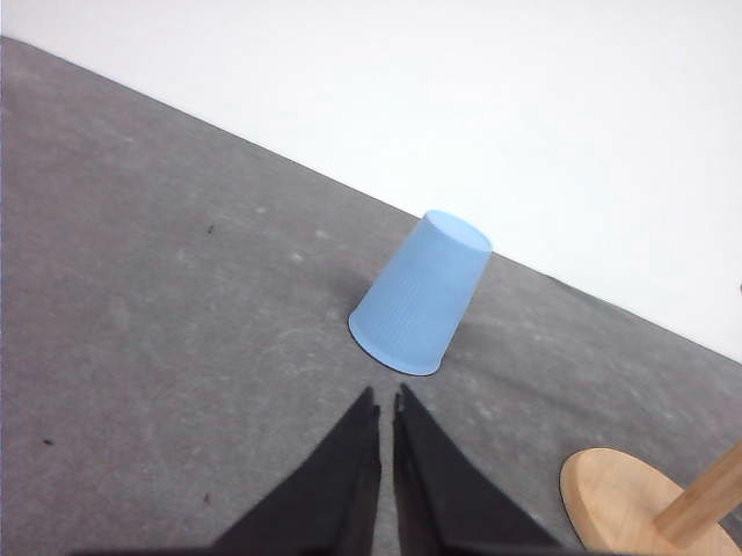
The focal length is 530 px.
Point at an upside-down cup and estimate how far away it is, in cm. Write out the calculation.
Pixel: (417, 293)
Edges: (382, 364), (456, 217)
Size in pixels = √((456 − 382)² + (364 − 217)²) = 165 px
Real size ≈ 12.5 cm
Depth = focal length × real size / size in pixels = 530 × 12.5 / 165 = 40.2 cm
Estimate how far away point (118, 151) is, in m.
0.50
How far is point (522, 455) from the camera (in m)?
0.38
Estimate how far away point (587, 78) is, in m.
0.68
